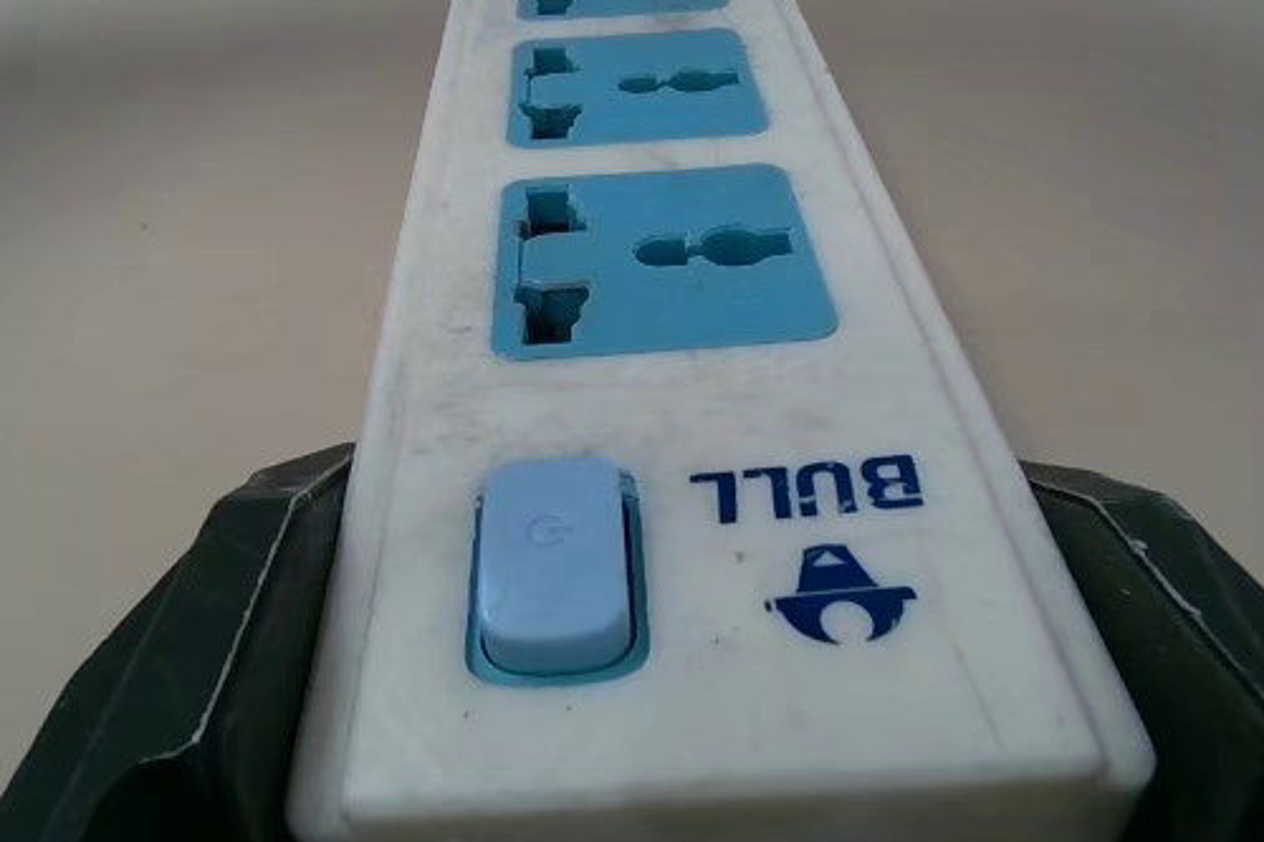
1. I'm about to grab the blue switch. How wide is it? [inches]
Roughly 0.4 in.
2. Measure the power strip at (709, 620) to the blue switch at (549, 615), straight line. [inches]
Roughly 0.4 in.
